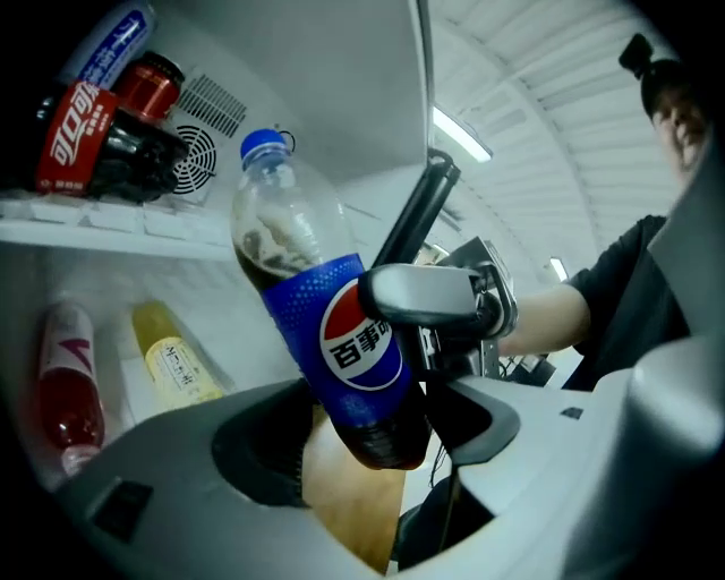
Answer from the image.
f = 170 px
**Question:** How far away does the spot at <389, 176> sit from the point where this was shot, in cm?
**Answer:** roughly 22.4cm

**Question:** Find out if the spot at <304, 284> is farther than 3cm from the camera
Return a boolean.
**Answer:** true

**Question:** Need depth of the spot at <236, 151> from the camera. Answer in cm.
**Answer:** roughly 15.9cm

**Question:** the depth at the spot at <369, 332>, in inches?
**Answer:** roughly 2.6in

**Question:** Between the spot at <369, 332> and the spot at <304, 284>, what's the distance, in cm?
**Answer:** roughly 3.1cm

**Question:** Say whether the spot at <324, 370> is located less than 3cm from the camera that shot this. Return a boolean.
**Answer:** false

